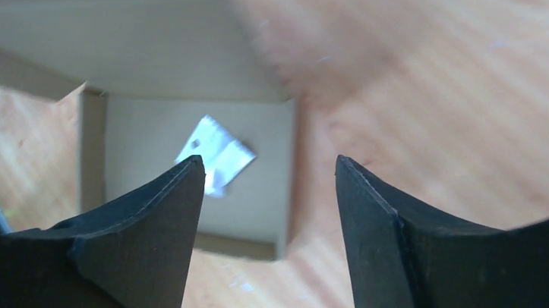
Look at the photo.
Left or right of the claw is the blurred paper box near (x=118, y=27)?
Left.

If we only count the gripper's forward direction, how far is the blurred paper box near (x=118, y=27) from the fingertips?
7 centimetres.

